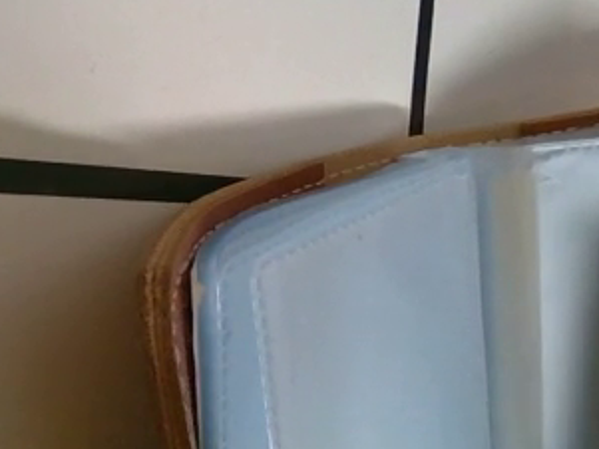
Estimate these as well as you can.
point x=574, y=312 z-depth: 13 centimetres
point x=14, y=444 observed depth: 9 centimetres
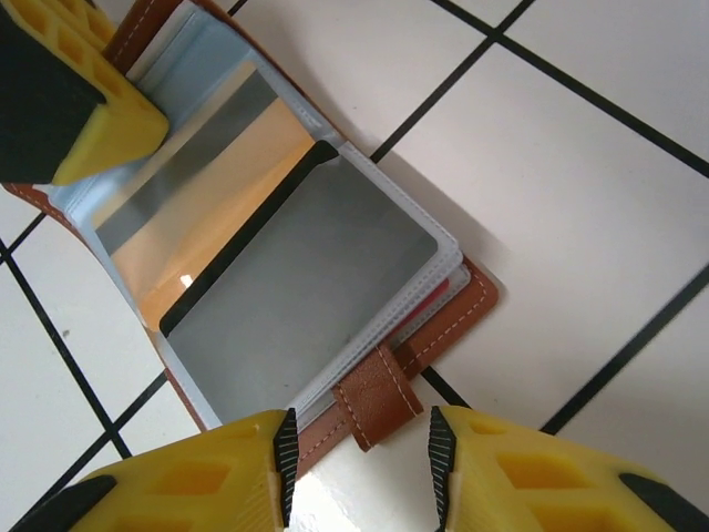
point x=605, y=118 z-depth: 14 centimetres
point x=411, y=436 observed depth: 13 centimetres
